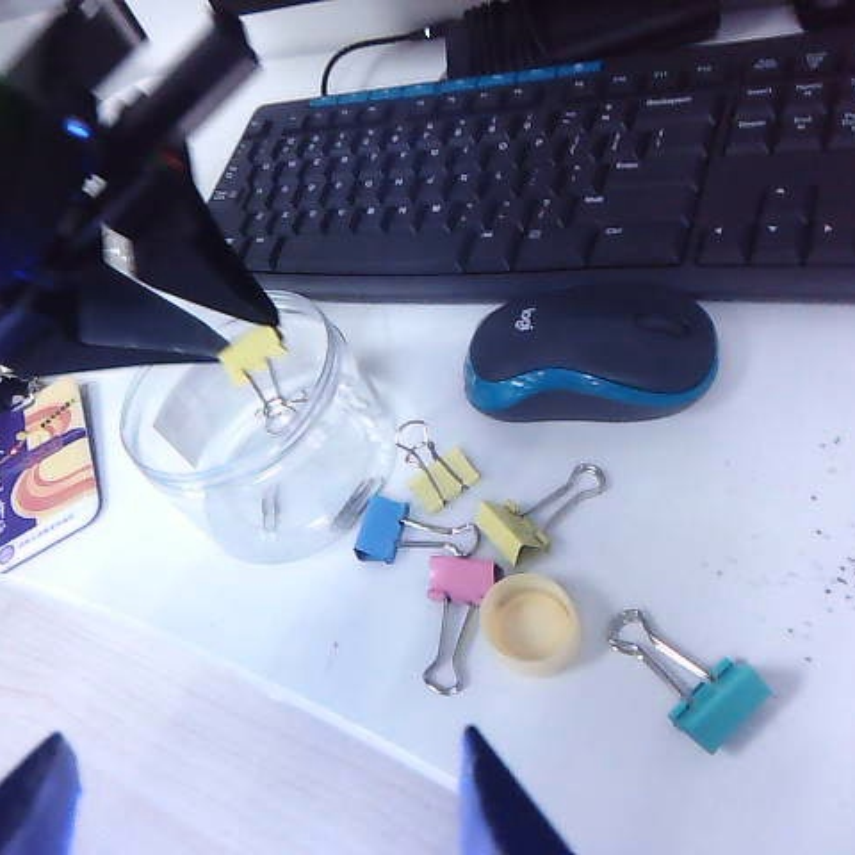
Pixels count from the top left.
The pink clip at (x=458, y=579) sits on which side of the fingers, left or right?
Right.
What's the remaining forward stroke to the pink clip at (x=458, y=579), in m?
0.162m.
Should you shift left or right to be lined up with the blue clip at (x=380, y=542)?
Right.
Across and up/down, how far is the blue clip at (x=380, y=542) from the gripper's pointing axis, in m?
Right 0.018m, down 0.127m.
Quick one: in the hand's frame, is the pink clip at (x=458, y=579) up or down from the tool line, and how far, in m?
Down 0.122m.
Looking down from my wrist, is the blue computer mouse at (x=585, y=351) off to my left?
Nope.
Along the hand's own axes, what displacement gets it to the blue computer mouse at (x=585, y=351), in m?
Right 0.093m, down 0.054m, forward 0.214m.
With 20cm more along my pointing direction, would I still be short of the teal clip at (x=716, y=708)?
Nope.
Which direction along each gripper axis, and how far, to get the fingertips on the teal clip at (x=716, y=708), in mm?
Right 112mm, down 110mm, forward 97mm.
